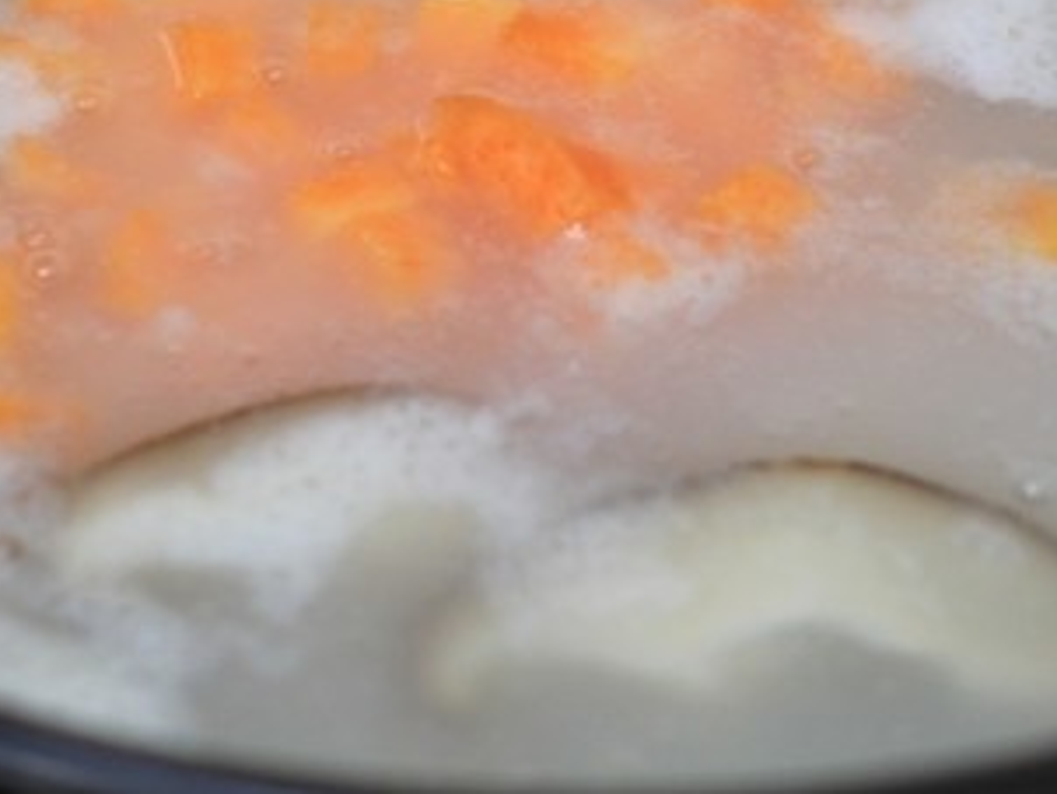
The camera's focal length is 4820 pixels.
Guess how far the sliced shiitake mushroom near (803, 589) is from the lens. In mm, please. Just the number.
339
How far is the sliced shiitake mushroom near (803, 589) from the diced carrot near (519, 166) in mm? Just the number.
48
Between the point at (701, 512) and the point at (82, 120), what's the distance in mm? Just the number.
64
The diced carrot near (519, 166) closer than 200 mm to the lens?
no
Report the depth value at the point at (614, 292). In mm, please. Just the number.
367
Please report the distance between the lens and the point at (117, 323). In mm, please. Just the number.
363
